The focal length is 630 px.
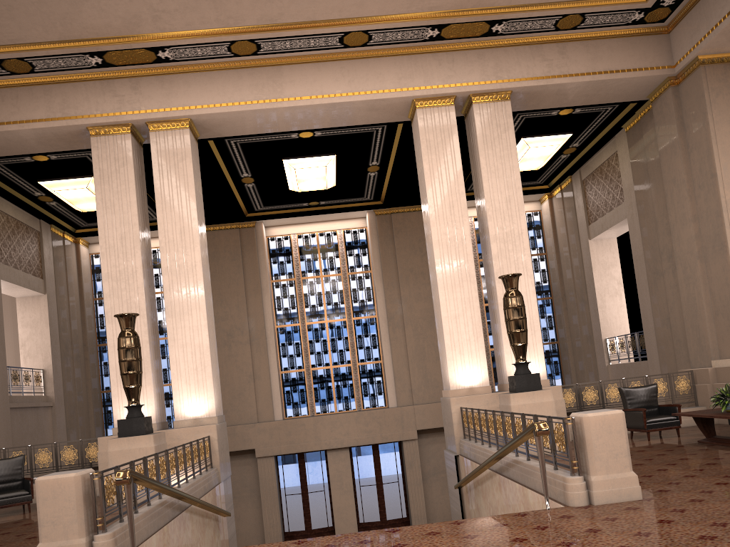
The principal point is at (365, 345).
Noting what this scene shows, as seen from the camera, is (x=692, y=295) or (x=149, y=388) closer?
(x=149, y=388)

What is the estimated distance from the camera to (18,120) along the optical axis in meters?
10.8

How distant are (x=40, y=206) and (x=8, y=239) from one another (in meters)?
1.50

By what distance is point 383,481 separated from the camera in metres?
17.6

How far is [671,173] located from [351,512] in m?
11.3

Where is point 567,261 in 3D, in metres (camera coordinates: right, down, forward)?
(5.68, -2.35, 17.60)

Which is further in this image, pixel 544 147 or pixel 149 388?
pixel 544 147

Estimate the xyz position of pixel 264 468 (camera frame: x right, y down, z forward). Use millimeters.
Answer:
(-2732, 3328, 17011)

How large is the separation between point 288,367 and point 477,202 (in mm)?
8433

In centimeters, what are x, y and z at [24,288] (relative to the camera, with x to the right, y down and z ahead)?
(-789, -132, 1456)

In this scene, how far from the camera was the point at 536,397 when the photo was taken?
9405 millimetres

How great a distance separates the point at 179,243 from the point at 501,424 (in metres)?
6.37

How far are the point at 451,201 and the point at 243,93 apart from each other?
4120mm

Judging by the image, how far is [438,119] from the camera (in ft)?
37.2

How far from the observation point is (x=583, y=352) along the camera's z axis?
56.5ft

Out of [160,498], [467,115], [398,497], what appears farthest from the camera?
[398,497]

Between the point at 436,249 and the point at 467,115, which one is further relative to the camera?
the point at 467,115

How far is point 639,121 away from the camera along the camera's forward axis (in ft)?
42.9

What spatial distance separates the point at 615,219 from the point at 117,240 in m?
10.9

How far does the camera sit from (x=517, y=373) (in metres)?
9.68

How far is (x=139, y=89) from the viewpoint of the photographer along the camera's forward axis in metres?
10.9

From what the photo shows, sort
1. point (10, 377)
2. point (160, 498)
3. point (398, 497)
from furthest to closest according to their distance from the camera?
1. point (398, 497)
2. point (10, 377)
3. point (160, 498)

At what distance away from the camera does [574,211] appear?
55.3ft
